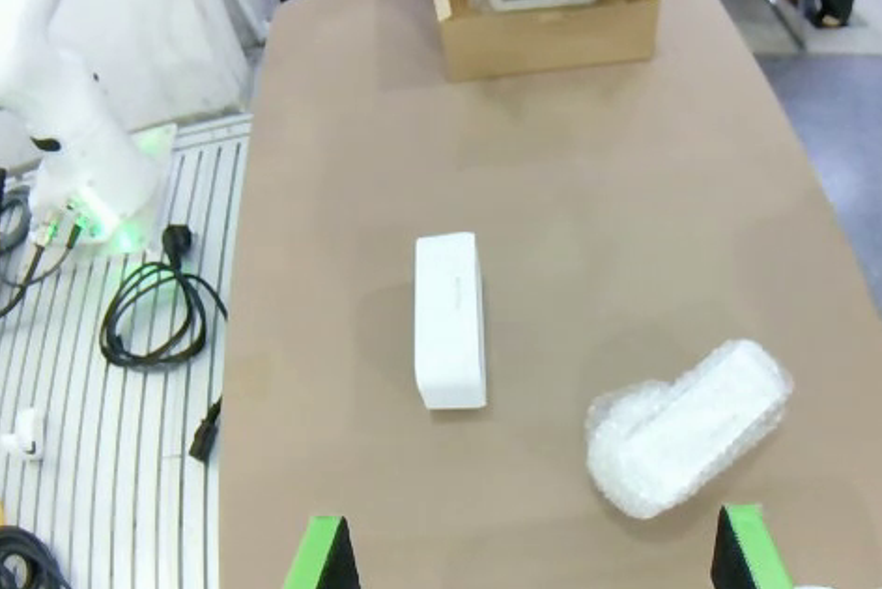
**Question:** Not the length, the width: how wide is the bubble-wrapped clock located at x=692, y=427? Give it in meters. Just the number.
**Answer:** 0.07

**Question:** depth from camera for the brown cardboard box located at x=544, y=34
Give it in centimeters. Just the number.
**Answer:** 69

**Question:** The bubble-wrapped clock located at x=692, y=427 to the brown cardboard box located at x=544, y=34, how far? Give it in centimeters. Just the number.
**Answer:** 47

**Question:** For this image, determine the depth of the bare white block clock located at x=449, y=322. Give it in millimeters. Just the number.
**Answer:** 502

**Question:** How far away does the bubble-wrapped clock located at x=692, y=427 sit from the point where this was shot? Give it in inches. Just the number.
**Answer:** 17

